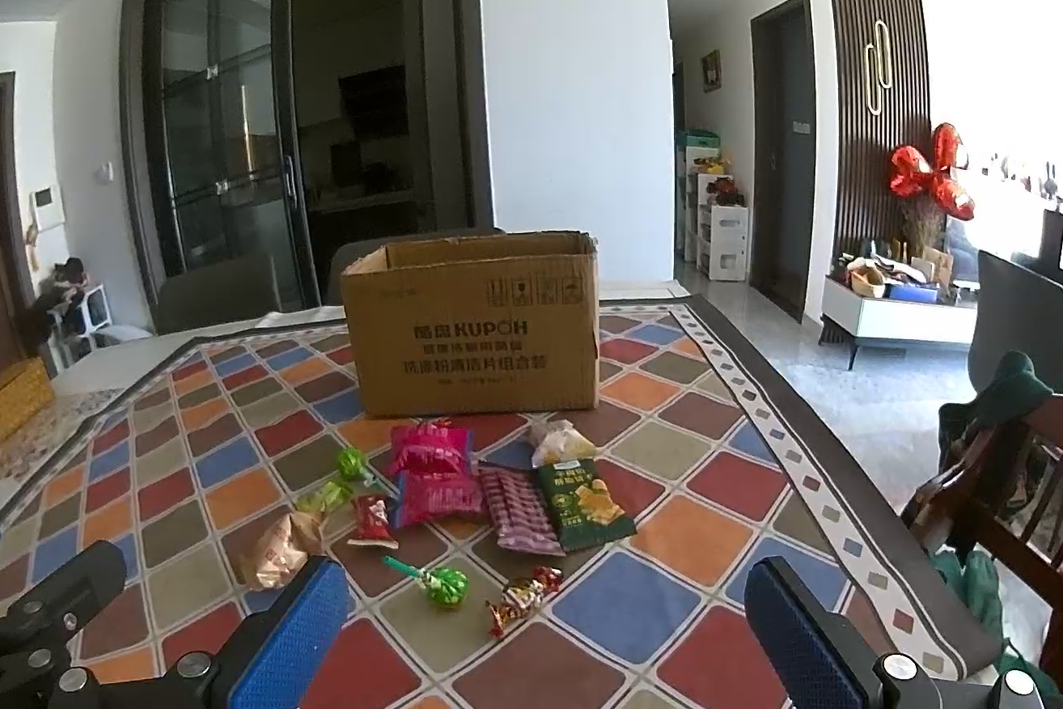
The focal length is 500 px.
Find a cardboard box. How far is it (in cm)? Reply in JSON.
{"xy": [479, 324], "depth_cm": 43.2}
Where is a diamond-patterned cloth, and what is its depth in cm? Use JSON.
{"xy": [182, 474], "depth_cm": 40.9}
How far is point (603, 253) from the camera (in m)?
1.60
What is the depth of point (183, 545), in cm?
32.2
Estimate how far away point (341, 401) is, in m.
0.53
